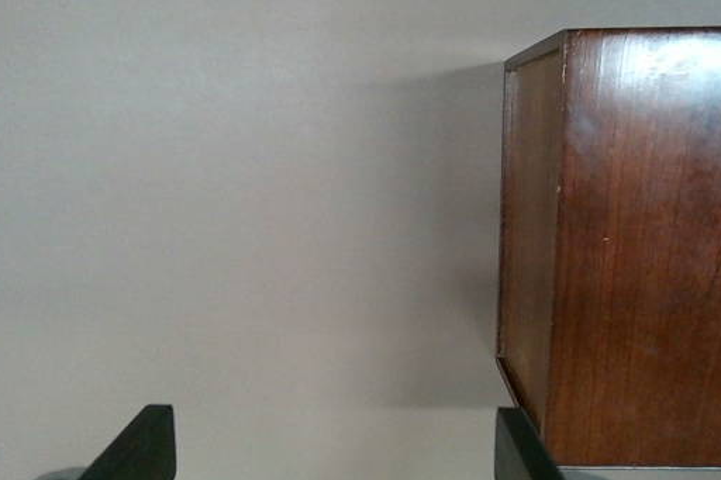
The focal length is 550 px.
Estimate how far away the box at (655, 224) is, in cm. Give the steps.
Actual size ≈ 33.7 cm
Edge pixels: (655, 28), (655, 465)
Size in pixels = 465 − 28 = 437 px
Depth = focal length × actual size / size in pixels = 550 × 33.7 / 437 = 42.4 cm
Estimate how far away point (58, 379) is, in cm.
67.7
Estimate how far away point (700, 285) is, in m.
0.41
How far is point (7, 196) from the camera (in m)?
0.63
